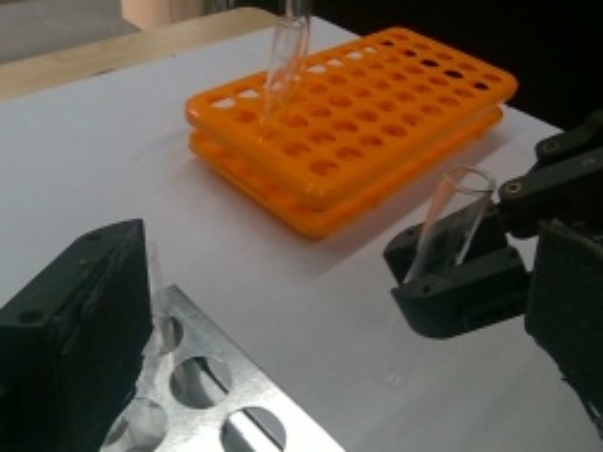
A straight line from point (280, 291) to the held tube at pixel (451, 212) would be 0.148 m long.
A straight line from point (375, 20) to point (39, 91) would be 1.083 m long.
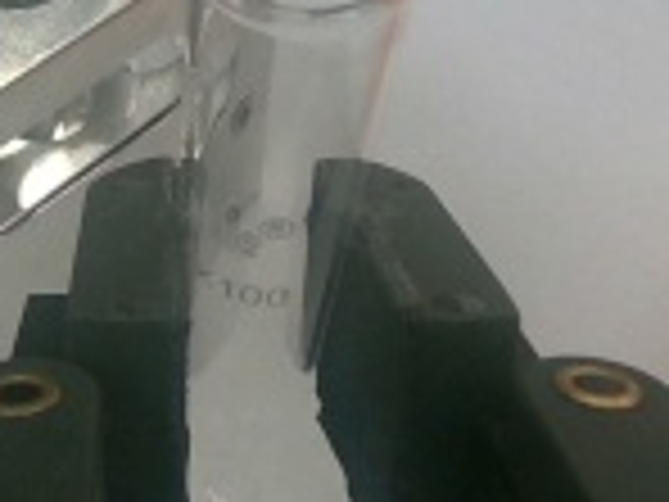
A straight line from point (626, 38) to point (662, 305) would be 0.077 m long.
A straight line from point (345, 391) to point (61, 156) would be 0.081 m long.
